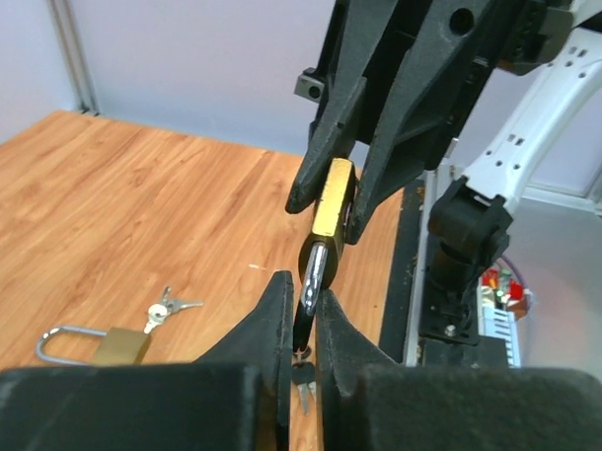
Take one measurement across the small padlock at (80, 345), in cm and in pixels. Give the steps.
Real span: about 12.4 cm
Opposite edges: (37, 344), (147, 347)
Span in pixels = sqrt((147 - 37)^2 + (347 - 344)^2) = 110 px
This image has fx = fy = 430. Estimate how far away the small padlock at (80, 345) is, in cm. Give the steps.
Distance from the camera = focal length * real span / span in pixels = 430 * 12.4 / 110 = 48.5 cm
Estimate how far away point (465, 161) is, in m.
0.790
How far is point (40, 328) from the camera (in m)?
0.476
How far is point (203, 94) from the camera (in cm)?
84.1
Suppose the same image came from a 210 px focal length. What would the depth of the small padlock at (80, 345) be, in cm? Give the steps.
Distance from the camera = focal length * real span / span in pixels = 210 * 12.4 / 110 = 23.7 cm
